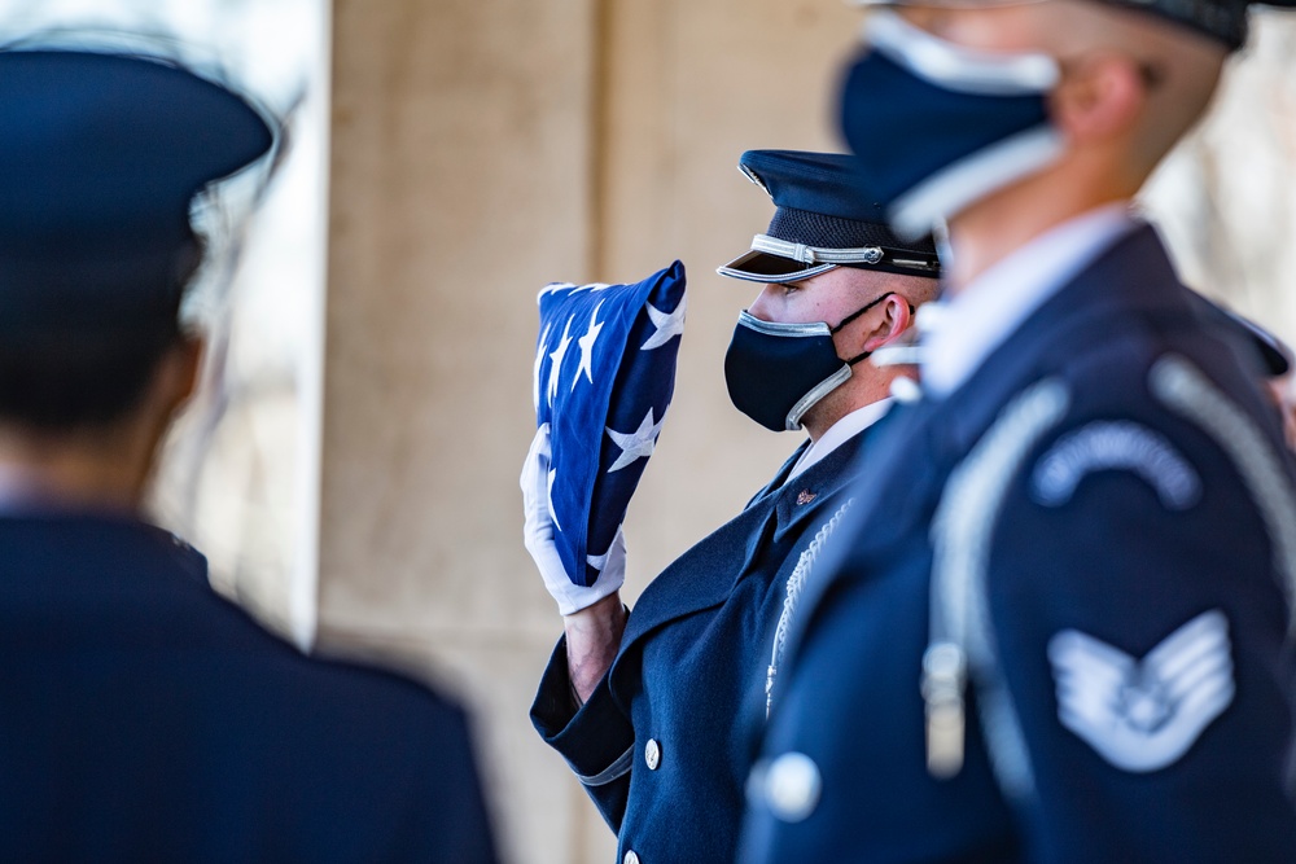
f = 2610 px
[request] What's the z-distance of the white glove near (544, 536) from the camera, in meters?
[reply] roughly 2.44 meters
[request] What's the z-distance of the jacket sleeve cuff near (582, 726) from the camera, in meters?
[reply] roughly 2.41 meters
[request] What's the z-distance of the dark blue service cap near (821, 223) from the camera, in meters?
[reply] roughly 2.43 meters
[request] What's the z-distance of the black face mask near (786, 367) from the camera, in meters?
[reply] roughly 2.39 meters
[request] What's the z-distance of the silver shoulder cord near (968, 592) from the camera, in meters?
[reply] roughly 1.61 meters
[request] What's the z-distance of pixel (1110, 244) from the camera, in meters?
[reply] roughly 1.68 meters
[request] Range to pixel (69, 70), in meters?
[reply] roughly 1.57 meters
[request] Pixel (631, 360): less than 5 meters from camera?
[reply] yes
